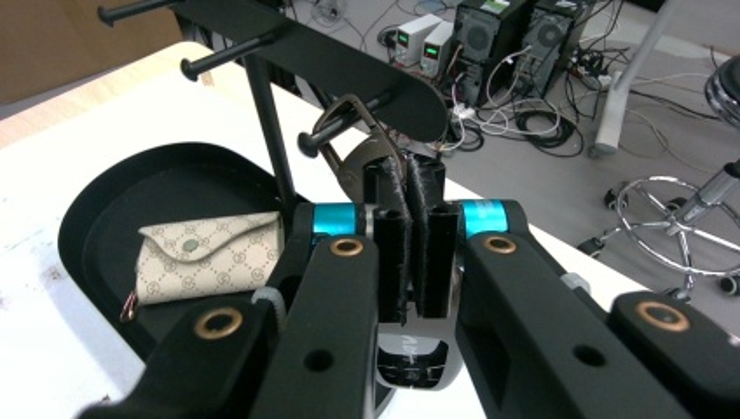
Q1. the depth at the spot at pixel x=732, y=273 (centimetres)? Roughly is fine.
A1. About 97cm.

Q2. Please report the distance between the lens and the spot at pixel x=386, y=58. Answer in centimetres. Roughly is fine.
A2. About 168cm.

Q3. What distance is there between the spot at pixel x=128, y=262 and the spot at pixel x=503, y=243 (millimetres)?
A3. About 315mm.

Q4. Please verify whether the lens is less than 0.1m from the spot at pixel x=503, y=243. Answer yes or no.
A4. Yes.

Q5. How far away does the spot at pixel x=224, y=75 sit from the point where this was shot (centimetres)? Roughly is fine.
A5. About 49cm.

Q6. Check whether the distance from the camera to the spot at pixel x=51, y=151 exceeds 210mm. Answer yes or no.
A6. Yes.

